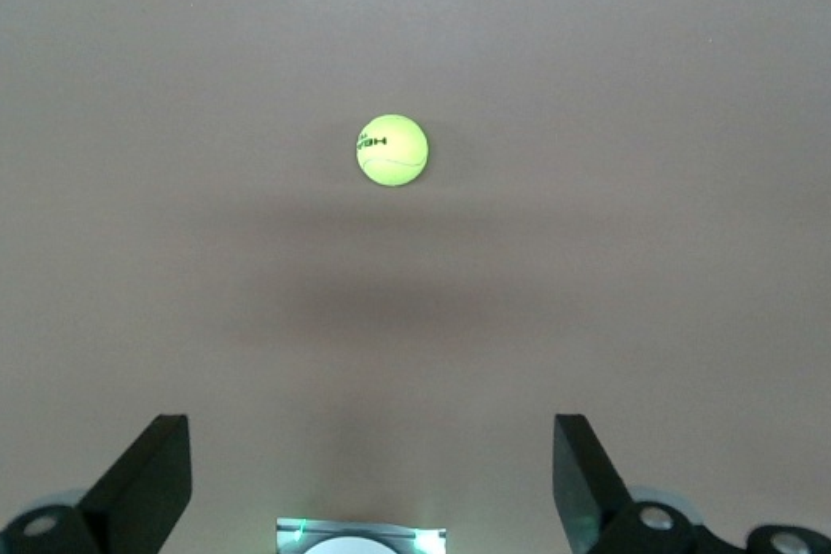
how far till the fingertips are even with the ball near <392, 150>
Only counting the approach direction, the ball near <392, 150> is forward of the fingertip plane by 391 mm.
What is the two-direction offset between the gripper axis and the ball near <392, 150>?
To center the ball near <392, 150> on the tool axis, the gripper moves 8 mm to the left and 65 mm up.
